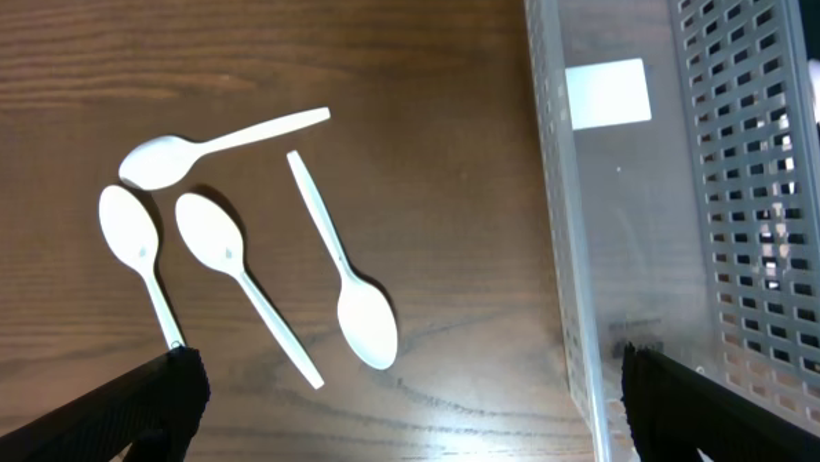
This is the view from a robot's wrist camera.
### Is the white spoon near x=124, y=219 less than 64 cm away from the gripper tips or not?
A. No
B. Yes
B

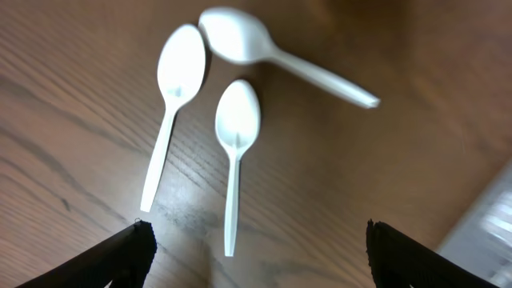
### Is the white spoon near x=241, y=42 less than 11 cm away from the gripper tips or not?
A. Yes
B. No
B

